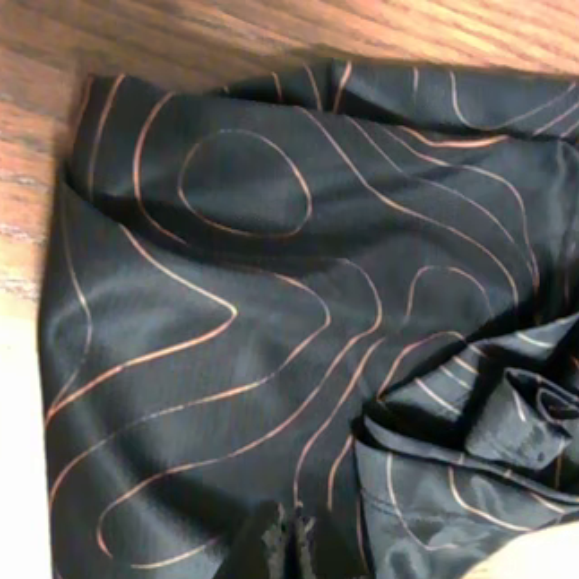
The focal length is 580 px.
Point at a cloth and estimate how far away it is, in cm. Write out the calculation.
Location: (454, 302)
Edges: (446, 69), (460, 576)
Apparent size = √((460 − 446)² + (576 − 69)²) = 507 px
True size ≈ 19.6 cm
Depth = focal length × true size / apparent size = 580 × 19.6 / 507 = 22.4 cm
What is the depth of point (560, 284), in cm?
22.1
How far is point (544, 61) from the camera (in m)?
0.207
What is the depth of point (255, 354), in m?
0.184
